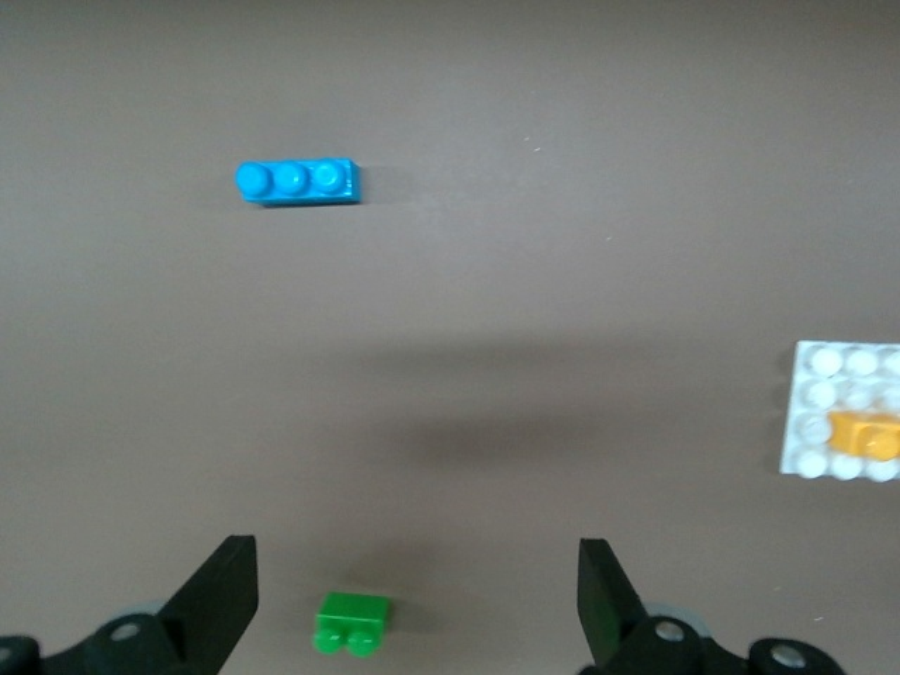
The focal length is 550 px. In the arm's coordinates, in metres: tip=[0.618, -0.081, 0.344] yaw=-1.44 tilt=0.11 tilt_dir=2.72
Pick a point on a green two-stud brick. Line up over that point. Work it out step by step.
Green two-stud brick: pixel (352, 622)
Spot straight below the gripper: (464, 342)
Offset right in the picture ≈ -0.111 m
Offset up in the picture ≈ -0.262 m
Picture right, in the arm's axes = (cos(yaw), sin(yaw)) = (cos(-1.44), sin(-1.44)) = (0.130, -0.991)
Picture up, in the arm's axes = (-sin(yaw), cos(yaw)) = (0.991, 0.130)
Move = offset right × picture right + offset up × picture up = -0.111 × (0.130, -0.991) + (-0.262) × (0.991, 0.130) = (-0.274, 0.076) m
New position = tip + move = (0.618, -0.081) + (-0.274, 0.076) = (0.344, -0.005) m
Length of the move = √((-0.274)² + 0.076²) = 0.284 m
Lined up to begin with (within 0.02 m)? 0.284 ≥ 0.02, so no
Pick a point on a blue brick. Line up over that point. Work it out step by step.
Blue brick: pixel (286, 182)
Spot straight below the gripper: (464, 342)
Offset right in the picture ≈ -0.139 m
Offset up in the picture ≈ 0.143 m
Picture right, in the arm's axes = (cos(yaw), sin(yaw)) = (cos(-1.44), sin(-1.44)) = (0.130, -0.991)
Picture up, in the arm's axes = (-sin(yaw), cos(yaw)) = (0.991, 0.130)
Move = offset right × picture right + offset up × picture up = -0.139 × (0.130, -0.991) + 0.143 × (0.991, 0.130) = (0.124, 0.156) m
New position = tip + move = (0.618, -0.081) + (0.124, 0.156) = (0.742, 0.075) m
Length of the move = √(0.124² + 0.156²) = 0.199 m
Lined up to begin with (within 0.02 m)? 0.199 ≥ 0.02, so no
